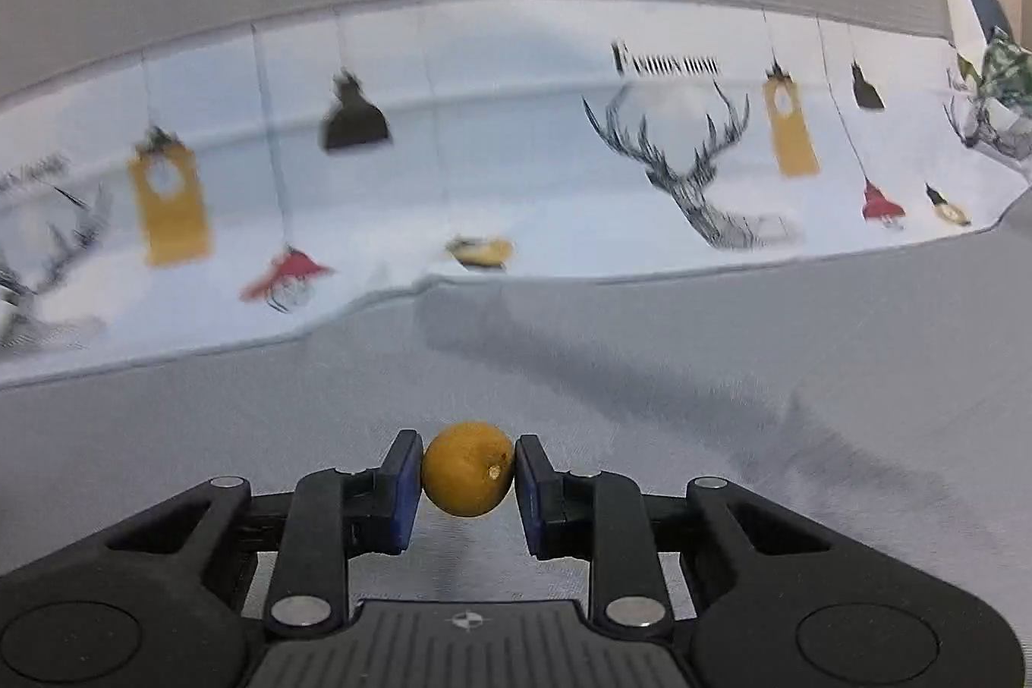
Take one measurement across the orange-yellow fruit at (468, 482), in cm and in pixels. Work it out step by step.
Real span ~ 2.2 cm
Opposite edges: (468, 422), (468, 517)
Apparent span = 517 - 422 = 95 px
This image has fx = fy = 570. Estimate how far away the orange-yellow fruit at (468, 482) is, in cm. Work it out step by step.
Distance from the camera = focal length * real span / apparent span = 570 * 2.2 / 95 = 13.2 cm
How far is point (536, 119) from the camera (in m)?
0.459
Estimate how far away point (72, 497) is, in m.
0.222
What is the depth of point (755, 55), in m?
0.493
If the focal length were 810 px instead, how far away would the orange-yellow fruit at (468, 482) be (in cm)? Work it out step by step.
Distance from the camera = focal length * real span / apparent span = 810 * 2.2 / 95 = 18.8 cm
